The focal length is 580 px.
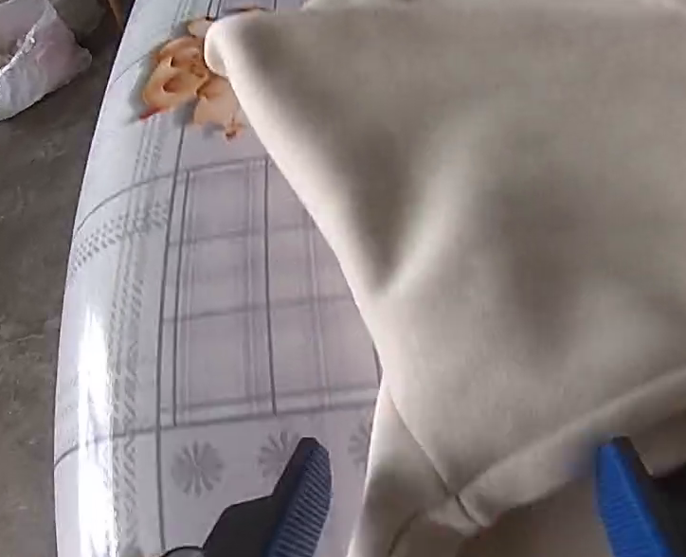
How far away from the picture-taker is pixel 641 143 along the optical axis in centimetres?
17.2

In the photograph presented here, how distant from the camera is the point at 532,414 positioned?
11.9 cm

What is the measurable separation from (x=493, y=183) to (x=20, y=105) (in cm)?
119.9

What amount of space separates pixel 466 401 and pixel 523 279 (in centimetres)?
3.6

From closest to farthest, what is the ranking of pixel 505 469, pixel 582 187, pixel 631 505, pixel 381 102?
pixel 631 505
pixel 505 469
pixel 582 187
pixel 381 102

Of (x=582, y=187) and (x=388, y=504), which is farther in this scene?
(x=582, y=187)

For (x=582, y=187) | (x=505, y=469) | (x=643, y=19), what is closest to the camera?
(x=505, y=469)

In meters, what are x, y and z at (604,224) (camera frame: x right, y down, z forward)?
(0.073, -0.016, 0.153)

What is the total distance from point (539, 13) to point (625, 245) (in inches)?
4.58

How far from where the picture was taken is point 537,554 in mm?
120

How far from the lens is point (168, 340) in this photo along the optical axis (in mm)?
171

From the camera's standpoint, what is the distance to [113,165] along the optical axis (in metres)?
0.227

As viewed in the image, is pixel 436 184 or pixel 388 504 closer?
pixel 388 504

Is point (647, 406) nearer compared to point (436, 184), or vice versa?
point (647, 406)

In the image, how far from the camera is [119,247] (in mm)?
197

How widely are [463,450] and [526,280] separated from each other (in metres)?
0.046

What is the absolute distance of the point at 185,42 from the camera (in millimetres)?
260

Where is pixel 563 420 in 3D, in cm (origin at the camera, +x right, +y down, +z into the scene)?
(4.7, 3.1, 11.7)

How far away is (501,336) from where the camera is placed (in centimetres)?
13.0

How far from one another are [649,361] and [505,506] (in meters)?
0.049

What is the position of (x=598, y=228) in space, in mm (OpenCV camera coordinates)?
(71, -15, 152)

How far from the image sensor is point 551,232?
5.92 inches

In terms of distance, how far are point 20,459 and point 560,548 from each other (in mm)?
772
